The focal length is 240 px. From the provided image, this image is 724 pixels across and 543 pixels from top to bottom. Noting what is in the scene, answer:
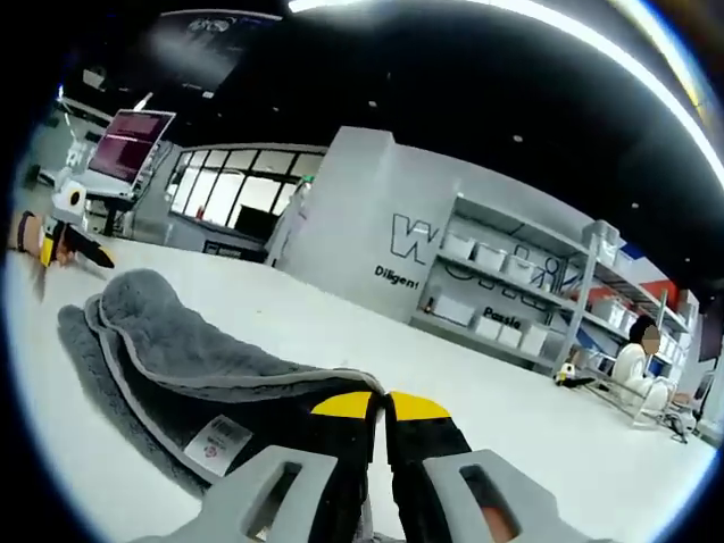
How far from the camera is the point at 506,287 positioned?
7.617ft

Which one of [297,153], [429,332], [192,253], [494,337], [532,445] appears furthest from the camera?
[297,153]

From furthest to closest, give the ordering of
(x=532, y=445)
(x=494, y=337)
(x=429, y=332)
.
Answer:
(x=429, y=332) > (x=494, y=337) > (x=532, y=445)

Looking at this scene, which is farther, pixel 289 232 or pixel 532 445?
pixel 289 232

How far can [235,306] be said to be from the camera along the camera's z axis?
42.9 cm

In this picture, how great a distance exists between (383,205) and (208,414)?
9.288 ft

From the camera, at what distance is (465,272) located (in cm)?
247.1

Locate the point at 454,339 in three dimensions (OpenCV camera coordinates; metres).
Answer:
(0.979, 0.720, 2.348)

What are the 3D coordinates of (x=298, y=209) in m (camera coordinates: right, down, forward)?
(-0.753, -0.732, 2.689)

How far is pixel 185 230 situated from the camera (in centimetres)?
193.9

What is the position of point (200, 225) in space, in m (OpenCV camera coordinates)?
(-1.624, -0.477, 1.973)

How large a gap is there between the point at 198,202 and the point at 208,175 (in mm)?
687

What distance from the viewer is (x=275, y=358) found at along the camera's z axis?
23.2 cm

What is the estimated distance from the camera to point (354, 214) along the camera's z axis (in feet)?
9.00

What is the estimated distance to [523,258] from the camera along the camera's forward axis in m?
2.30

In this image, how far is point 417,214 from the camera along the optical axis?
105.91 inches

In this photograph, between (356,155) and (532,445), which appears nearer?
(532,445)

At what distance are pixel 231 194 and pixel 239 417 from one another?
5.12 meters

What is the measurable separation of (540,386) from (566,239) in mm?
1907

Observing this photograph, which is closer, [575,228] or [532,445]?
[532,445]

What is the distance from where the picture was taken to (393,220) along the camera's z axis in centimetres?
274.6

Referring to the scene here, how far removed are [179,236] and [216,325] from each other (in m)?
2.41

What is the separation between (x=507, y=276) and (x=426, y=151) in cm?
189.1
